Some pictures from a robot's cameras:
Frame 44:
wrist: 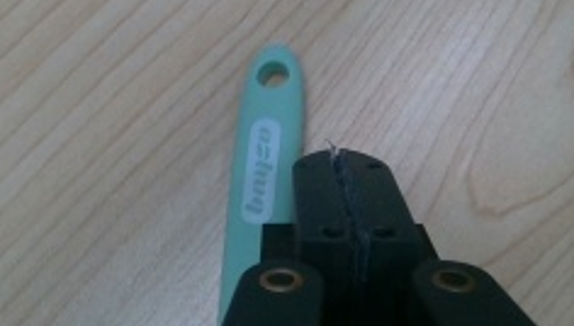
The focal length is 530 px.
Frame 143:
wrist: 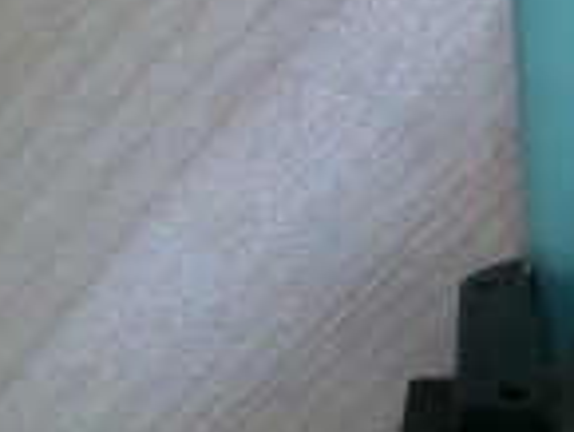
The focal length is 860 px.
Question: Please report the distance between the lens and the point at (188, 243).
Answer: It's 11.7 cm away.

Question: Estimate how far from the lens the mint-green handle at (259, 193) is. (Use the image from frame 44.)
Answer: Estimated at 11.6 cm.

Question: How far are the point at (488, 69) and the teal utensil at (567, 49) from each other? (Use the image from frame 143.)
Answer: Straight line: 2.1 cm.

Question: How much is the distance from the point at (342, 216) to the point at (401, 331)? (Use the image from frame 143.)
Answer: About 1.7 cm, straight-line.

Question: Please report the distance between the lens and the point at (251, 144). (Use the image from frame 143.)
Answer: Around 11.4 cm.

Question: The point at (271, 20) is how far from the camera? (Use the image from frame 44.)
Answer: 13.9 cm or so.

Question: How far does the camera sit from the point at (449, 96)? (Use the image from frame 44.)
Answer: Roughly 12.6 cm.

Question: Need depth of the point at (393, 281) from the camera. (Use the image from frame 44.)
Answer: 7.7 cm from the camera.

